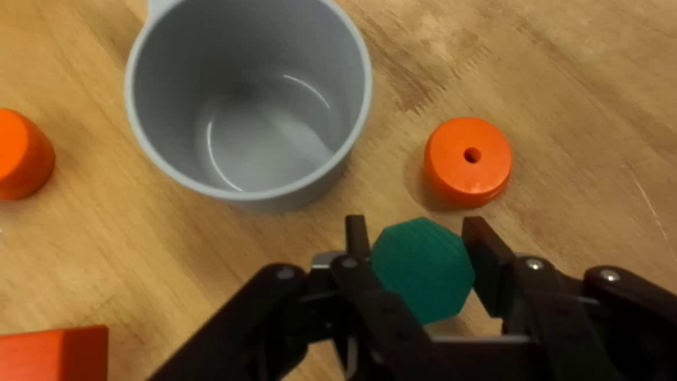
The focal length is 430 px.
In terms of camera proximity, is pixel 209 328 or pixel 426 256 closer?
pixel 209 328

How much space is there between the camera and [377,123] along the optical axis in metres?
0.208

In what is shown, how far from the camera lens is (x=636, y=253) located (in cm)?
19.5

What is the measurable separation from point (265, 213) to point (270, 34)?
7.7 centimetres

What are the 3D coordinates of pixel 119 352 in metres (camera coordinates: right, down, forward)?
(-0.093, 0.069, 0.181)

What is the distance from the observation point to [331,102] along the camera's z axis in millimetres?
202

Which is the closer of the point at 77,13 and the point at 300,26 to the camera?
the point at 300,26

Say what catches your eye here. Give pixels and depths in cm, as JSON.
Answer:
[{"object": "red cube", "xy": [43, 363], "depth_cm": 14.9}, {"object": "pot", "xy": [254, 25], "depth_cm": 17.3}]

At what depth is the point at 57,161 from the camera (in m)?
0.201

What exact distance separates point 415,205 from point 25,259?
0.177 meters

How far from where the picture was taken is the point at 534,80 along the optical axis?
0.215 m

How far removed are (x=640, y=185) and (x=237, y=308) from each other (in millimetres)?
197

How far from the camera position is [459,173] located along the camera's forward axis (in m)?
0.181

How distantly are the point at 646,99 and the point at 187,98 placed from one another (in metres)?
0.220

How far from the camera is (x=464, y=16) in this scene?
0.223m

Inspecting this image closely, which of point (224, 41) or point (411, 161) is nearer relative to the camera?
point (224, 41)

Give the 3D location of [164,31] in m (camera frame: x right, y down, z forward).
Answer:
(-0.063, -0.058, 0.155)

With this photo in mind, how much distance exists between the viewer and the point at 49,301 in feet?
0.608
